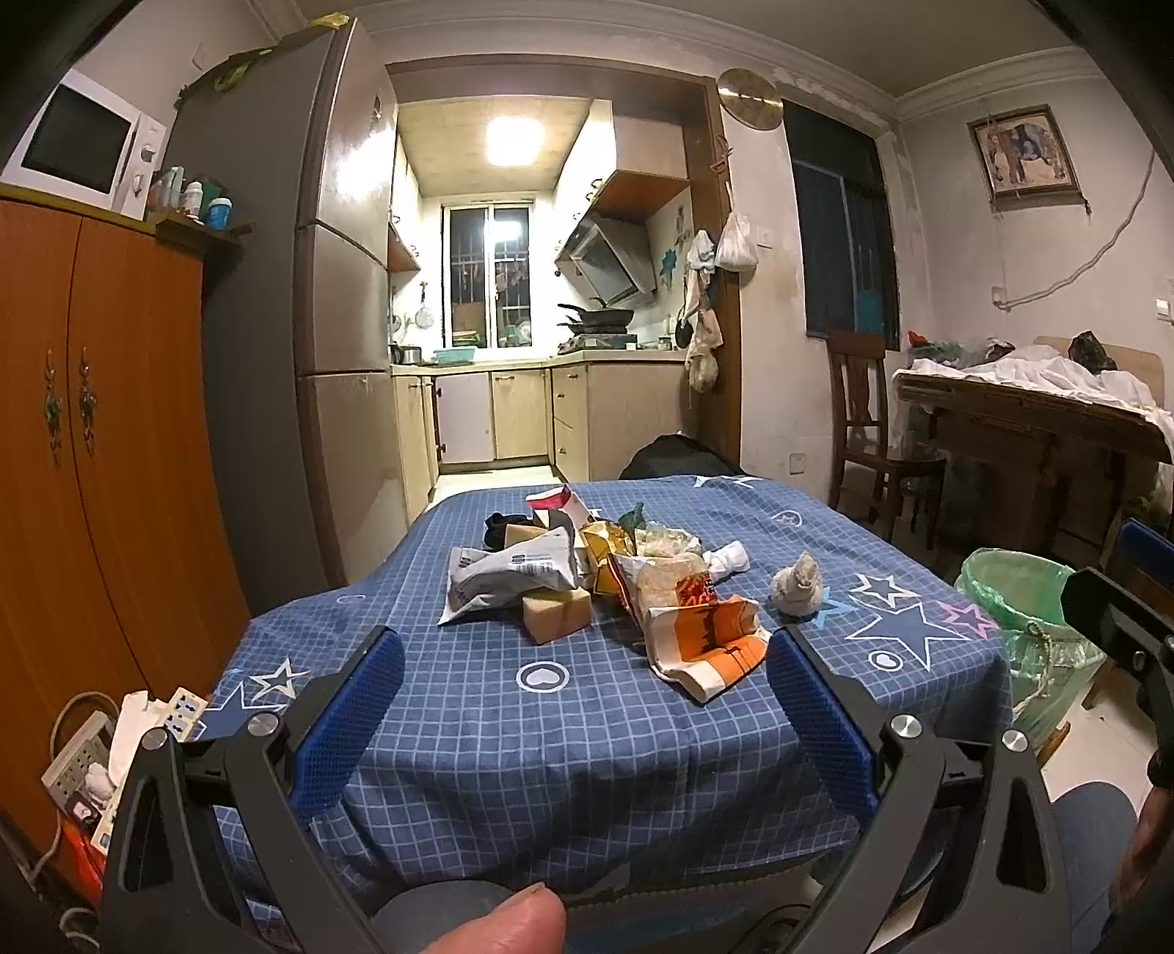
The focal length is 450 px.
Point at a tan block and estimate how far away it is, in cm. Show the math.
Location: (558, 615)
Edges: (522, 619), (592, 610)
Apparent size = sqrt((592 - 522)^2 + (619 - 610)^2) = 71 px
True size ≈ 6.3 cm
Distance = focal length * true size / apparent size = 450 * 6.3 / 71 = 39.9 cm
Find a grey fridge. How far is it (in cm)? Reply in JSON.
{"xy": [294, 294], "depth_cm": 77.4}
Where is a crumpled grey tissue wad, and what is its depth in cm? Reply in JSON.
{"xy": [797, 585], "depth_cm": 37.3}
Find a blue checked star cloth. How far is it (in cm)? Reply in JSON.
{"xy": [573, 742], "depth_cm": 26.6}
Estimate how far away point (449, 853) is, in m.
0.233
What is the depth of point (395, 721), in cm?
27.5
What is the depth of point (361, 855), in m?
0.212
